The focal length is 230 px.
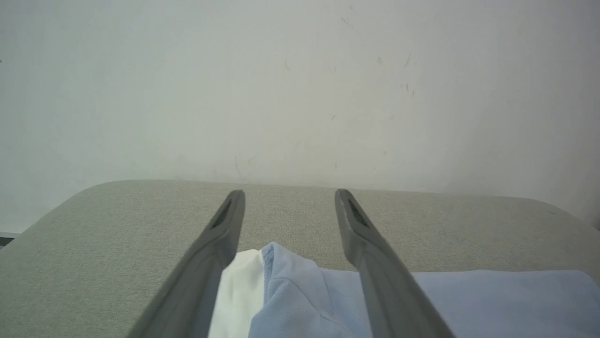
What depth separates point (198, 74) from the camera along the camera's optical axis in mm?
506

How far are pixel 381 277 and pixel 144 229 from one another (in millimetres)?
357

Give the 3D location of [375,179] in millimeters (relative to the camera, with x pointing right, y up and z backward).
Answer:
(216, -47, -643)

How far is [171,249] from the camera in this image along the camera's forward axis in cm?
29.0

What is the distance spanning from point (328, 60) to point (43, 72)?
2.087 ft

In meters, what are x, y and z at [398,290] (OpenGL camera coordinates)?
(0.027, -0.035, -0.062)

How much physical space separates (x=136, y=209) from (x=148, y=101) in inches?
11.24

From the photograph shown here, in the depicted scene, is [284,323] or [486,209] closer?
[284,323]

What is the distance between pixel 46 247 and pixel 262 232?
0.914 feet

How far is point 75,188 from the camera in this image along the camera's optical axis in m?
0.616

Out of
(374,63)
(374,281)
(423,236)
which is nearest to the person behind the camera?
(374,281)

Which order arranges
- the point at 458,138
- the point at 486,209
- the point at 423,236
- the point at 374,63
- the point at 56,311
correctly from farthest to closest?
the point at 458,138 > the point at 374,63 > the point at 486,209 > the point at 423,236 > the point at 56,311

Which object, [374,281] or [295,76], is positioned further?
[295,76]

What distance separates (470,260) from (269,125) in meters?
0.459

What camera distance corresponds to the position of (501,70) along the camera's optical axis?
527mm

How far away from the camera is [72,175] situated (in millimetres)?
599

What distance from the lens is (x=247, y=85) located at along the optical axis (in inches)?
20.53

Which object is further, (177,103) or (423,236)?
(177,103)

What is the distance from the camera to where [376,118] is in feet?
1.861

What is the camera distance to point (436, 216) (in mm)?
401

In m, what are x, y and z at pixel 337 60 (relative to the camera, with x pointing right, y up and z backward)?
(0.087, 0.225, -0.506)

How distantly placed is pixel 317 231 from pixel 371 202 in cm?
14.3

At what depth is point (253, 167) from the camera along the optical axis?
24.17 inches
